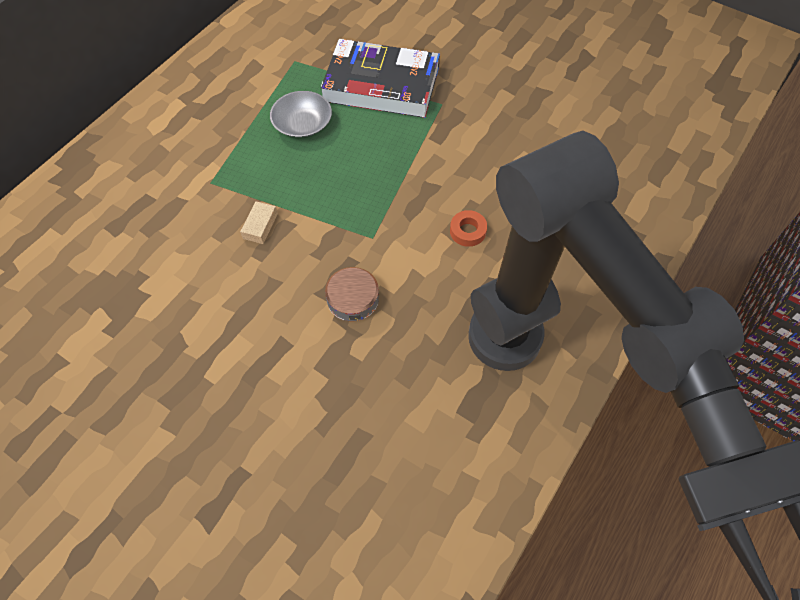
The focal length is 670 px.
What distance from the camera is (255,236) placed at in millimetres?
1129

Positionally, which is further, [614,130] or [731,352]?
[614,130]

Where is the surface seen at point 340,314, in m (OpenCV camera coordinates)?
(-0.094, 0.023, 1.055)

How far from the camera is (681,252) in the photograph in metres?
1.130

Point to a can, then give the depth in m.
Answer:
[352,294], 1.055 m

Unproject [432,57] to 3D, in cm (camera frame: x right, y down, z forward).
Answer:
(6.4, -47.4, 131.1)

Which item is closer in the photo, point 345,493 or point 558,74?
point 345,493

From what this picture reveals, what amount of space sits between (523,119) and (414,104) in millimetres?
211

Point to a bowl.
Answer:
(300, 114)

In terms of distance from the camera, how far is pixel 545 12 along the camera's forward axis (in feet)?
4.678

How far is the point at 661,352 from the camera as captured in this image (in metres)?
0.720

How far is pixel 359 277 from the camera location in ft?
3.512

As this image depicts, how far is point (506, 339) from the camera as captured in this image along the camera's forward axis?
92.3 centimetres

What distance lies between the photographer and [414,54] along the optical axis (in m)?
1.315

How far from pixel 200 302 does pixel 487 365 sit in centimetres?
47.3

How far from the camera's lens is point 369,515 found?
0.926m

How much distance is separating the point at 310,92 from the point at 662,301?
2.704 feet

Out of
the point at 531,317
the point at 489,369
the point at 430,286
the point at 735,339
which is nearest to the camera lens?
the point at 735,339

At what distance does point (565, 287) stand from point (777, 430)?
1.189 m
